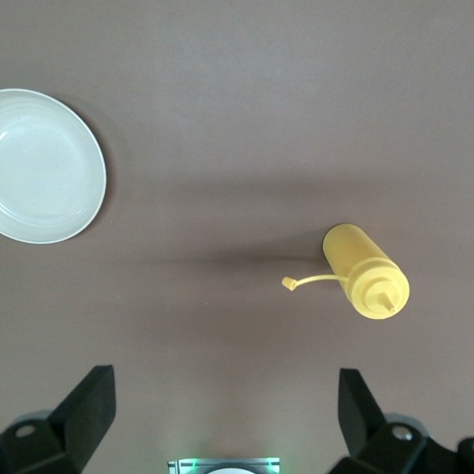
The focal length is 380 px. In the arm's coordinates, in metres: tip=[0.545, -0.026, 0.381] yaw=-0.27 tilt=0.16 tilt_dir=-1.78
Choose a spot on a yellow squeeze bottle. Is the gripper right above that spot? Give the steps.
Yellow squeeze bottle: pixel (374, 283)
Where the gripper would land: (241, 207)
Offset right in the image ≈ 0.136 m
Offset up in the image ≈ -0.048 m
Image right, in the arm's axes = (cos(yaw), sin(yaw)) = (cos(-0.27), sin(-0.27)) = (0.964, -0.267)
Image up, in the arm's axes = (-sin(yaw), cos(yaw)) = (0.267, 0.964)
Move = offset right × image right + offset up × image up = 0.136 × (0.964, -0.267) + (-0.048) × (0.267, 0.964) = (0.118, -0.083) m
Goal = tip + move = (0.545, -0.026) + (0.118, -0.083) = (0.663, -0.109) m
Distance to move = √(0.118² + (-0.083)²) = 0.144 m
Lined up (within 0.02 m)? 0.144 ≥ 0.02, so no
